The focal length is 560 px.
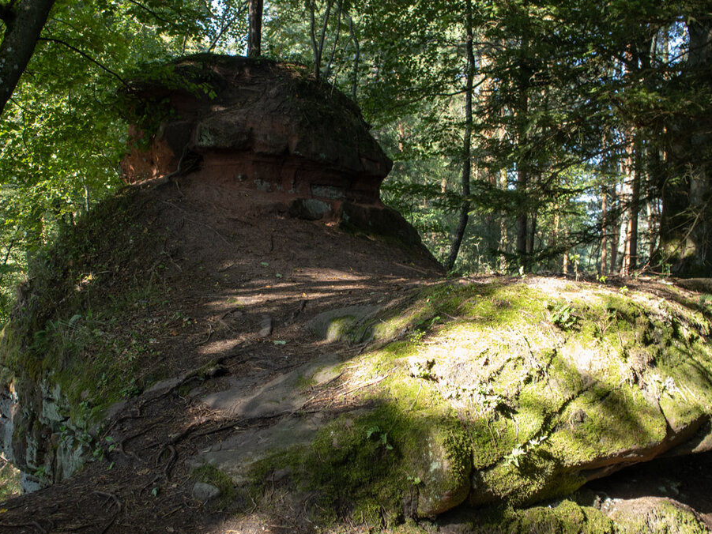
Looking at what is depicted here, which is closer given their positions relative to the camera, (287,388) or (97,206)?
(287,388)

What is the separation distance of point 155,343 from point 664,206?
830 cm

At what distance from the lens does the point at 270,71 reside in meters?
12.7

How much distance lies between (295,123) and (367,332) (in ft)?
22.2

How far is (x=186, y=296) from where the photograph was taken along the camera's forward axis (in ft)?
25.1

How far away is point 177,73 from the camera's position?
1025 centimetres

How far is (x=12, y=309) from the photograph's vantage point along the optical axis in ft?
29.4

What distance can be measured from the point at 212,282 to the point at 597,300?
513 centimetres

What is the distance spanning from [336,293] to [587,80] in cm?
584

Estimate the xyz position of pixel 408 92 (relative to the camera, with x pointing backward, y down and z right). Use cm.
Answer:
(-1388, -430, 126)

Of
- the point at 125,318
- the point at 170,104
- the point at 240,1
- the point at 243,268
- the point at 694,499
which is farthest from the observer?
the point at 240,1

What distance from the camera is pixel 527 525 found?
4.60 meters

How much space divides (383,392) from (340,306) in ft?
7.92

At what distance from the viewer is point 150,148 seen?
1131cm

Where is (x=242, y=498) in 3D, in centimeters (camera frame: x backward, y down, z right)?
(-417, 172, -85)

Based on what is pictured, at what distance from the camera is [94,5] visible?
8.95m

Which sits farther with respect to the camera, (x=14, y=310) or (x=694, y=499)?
(x=14, y=310)

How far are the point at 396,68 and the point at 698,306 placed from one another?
32.6 ft

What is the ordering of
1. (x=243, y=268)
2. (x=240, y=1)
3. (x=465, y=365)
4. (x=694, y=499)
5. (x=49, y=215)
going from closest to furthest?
(x=465, y=365) < (x=694, y=499) < (x=243, y=268) < (x=49, y=215) < (x=240, y=1)

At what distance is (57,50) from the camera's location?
339 inches

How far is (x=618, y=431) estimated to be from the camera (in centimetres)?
486

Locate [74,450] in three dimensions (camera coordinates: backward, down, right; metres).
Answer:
(-5.72, 1.90, -2.92)
